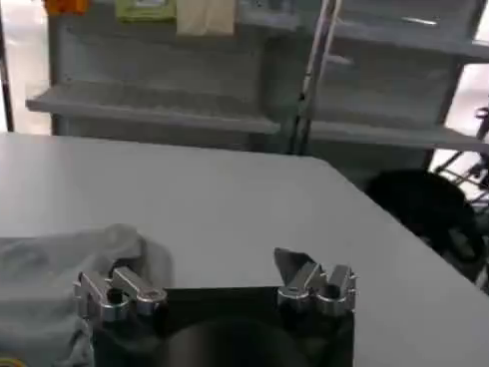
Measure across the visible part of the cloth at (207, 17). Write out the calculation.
True size ≈ 18.8 cm
Opposite edges: (177, 17), (235, 17)
Size in pixels = 235 - 177 = 58 px
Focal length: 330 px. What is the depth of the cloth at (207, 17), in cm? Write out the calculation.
Depth = focal length × true size / size in pixels = 330 × 18.8 / 58 = 107.0 cm
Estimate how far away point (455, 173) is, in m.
1.876
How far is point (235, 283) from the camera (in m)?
0.322
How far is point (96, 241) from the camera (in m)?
0.319
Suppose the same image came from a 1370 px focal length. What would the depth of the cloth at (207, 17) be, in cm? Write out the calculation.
Depth = focal length × true size / size in pixels = 1370 × 18.8 / 58 = 444.1 cm
